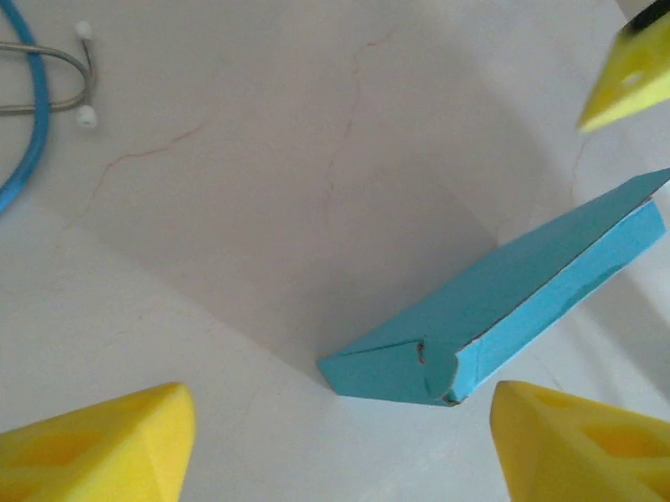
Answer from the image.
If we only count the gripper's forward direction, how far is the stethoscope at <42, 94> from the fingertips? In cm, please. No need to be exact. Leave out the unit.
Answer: 21
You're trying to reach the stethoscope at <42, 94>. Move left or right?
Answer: left
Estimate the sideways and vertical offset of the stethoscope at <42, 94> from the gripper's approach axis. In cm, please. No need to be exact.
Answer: 19 left; 5 up
